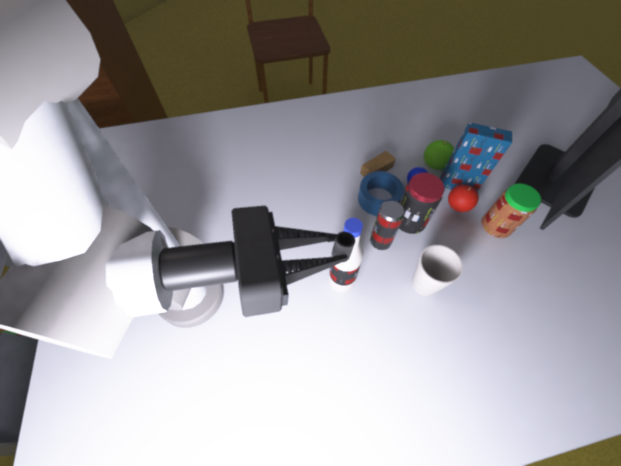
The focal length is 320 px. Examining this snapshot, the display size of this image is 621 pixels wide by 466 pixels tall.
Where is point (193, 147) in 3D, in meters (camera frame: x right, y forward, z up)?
(-0.345, 0.932, 0.251)

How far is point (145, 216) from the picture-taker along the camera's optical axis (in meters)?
0.41

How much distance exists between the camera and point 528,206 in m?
0.67

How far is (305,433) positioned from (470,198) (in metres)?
0.62

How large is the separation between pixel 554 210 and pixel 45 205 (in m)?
0.82

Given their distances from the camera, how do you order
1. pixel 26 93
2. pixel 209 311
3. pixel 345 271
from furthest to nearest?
pixel 209 311, pixel 345 271, pixel 26 93

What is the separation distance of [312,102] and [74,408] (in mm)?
984

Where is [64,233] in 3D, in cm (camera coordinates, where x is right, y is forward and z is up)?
(-20.0, 25.8, 0.0)

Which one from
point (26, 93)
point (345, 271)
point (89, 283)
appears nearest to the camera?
point (26, 93)

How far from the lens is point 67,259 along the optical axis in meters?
0.26

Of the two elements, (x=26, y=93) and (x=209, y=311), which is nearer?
(x=26, y=93)

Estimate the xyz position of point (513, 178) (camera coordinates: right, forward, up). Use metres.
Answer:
(0.560, 0.872, 0.151)

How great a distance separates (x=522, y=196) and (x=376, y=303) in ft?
1.27

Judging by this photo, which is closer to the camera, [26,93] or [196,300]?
[26,93]

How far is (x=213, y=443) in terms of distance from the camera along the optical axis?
55.7 centimetres

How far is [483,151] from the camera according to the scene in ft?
2.37

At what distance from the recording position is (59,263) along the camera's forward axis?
257 mm

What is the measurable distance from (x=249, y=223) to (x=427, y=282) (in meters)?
0.43

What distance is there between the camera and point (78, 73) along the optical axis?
0.27m

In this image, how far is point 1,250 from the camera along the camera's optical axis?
89.2 cm

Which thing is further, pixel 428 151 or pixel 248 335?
pixel 428 151

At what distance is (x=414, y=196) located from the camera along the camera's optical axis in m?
0.67
